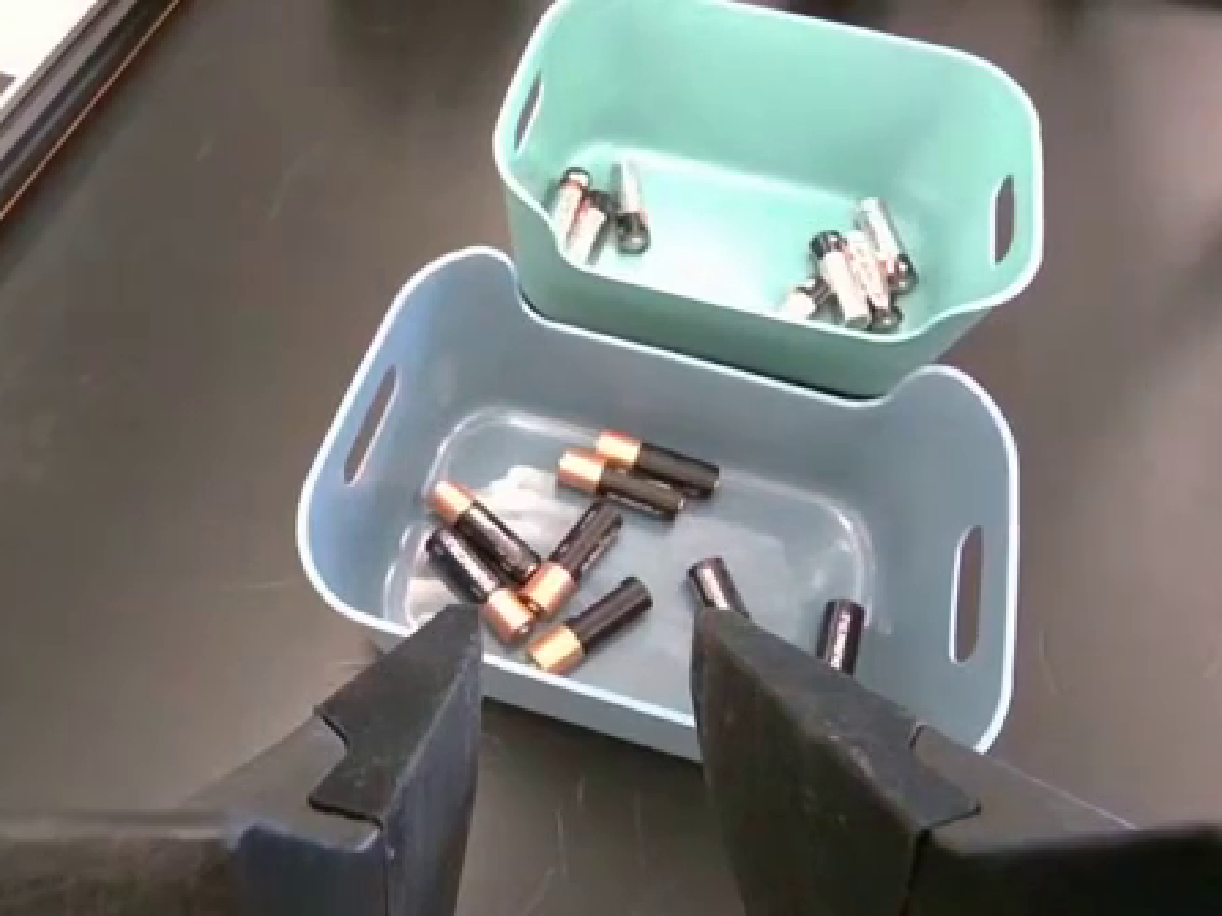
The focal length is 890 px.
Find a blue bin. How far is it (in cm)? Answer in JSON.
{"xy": [867, 482], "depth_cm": 32.8}
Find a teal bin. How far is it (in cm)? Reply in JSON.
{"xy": [783, 113], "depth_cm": 40.5}
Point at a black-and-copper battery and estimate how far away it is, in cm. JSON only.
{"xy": [589, 542], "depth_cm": 32.2}
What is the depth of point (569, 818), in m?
0.289
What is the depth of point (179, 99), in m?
0.448
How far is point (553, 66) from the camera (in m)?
0.381
